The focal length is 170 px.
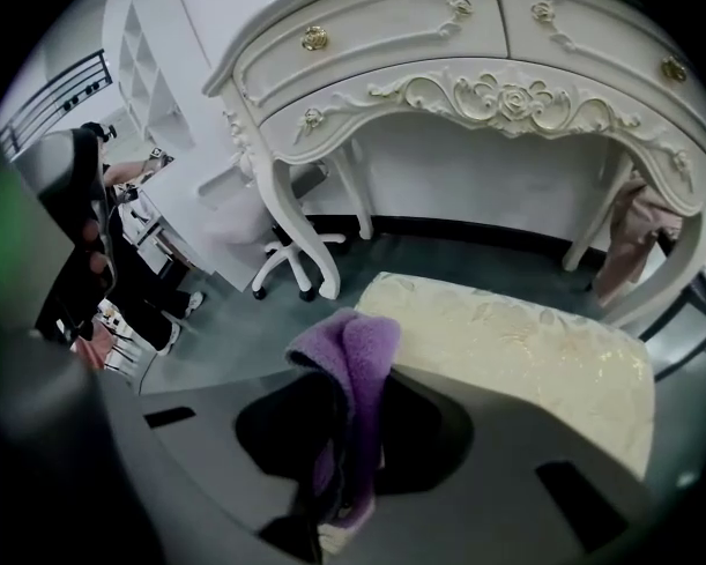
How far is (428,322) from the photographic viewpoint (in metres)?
0.126

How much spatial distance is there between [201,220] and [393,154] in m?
0.896

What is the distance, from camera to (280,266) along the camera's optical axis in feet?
3.201

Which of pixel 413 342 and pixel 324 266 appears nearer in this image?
pixel 413 342

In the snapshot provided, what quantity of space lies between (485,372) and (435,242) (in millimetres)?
757

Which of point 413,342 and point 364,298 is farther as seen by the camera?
point 364,298

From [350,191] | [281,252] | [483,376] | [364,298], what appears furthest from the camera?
[281,252]

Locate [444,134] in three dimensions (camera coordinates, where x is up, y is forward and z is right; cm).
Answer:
(47.8, 41.6, 29.2)

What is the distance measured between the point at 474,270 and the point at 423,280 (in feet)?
2.020

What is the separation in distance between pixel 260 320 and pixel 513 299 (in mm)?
906

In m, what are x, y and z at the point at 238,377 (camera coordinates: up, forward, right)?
(-0.427, 0.653, -0.516)

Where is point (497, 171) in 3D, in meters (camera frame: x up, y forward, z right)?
(0.372, 0.416, 0.483)

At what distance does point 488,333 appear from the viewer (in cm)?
10.5

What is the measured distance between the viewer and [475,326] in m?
0.112

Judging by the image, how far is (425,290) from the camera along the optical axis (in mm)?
145

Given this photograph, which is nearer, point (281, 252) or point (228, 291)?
point (281, 252)

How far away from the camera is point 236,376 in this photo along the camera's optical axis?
25.97 inches

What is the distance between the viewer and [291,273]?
0.909 m

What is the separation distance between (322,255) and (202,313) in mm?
1081

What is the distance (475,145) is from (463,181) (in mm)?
140

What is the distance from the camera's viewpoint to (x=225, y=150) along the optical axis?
2.073ft

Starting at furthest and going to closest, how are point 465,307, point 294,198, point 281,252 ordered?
point 281,252 > point 294,198 > point 465,307

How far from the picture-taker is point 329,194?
0.832 m
